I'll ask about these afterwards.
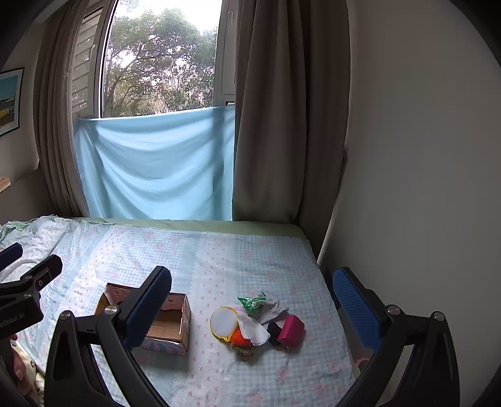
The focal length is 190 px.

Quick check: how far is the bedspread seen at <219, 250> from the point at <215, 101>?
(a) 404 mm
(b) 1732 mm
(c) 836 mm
c
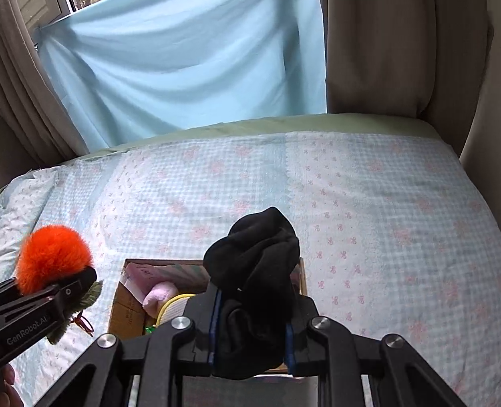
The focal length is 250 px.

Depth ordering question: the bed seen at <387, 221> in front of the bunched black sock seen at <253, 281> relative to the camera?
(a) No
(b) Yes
a
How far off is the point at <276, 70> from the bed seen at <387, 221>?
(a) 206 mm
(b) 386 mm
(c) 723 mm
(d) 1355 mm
c
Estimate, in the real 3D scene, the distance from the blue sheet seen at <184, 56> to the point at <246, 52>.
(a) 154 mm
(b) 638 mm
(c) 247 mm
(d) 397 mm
c
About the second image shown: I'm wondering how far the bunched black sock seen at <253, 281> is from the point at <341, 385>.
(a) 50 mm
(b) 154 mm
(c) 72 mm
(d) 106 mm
a
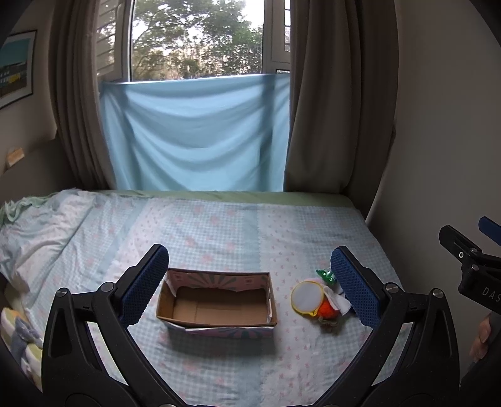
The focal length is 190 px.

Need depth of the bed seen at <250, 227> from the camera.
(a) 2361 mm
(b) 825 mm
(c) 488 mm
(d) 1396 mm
b
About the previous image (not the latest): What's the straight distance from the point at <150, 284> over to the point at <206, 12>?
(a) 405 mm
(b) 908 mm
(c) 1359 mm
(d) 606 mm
b
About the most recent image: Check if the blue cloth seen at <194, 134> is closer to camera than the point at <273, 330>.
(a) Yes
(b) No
b
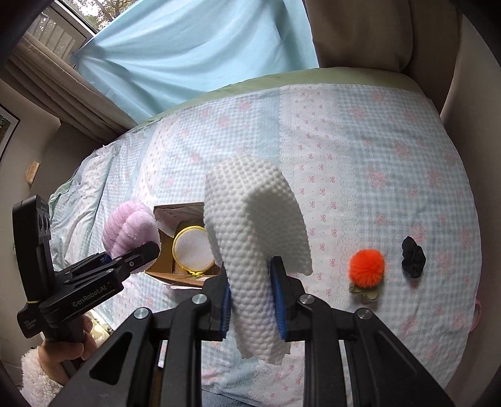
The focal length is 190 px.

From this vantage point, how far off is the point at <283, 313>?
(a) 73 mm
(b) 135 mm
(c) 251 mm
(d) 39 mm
a
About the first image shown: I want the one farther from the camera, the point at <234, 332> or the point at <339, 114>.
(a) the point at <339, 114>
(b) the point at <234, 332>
a
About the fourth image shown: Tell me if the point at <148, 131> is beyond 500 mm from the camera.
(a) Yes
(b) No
a
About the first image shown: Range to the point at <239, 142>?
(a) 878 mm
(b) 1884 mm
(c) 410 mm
a
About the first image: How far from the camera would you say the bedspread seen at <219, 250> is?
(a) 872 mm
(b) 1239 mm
a
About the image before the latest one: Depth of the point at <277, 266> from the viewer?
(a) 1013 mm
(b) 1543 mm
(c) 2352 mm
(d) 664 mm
d
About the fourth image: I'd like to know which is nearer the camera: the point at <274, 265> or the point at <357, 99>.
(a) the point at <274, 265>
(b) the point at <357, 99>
a
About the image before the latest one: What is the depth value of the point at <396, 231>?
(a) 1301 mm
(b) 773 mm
b
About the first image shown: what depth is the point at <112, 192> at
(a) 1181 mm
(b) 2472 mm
a
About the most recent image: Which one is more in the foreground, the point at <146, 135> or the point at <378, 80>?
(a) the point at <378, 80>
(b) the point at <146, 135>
a
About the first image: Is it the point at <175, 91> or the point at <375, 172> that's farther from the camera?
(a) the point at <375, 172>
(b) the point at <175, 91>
b
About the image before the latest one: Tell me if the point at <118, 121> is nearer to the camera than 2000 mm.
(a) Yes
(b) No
a
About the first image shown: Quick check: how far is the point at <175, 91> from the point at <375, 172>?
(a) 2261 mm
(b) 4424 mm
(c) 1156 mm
c
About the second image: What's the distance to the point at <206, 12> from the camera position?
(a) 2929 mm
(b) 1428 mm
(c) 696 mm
c
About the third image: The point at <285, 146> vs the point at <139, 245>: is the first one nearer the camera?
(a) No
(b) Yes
a
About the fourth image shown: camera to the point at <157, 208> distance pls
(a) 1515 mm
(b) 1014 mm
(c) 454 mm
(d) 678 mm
c
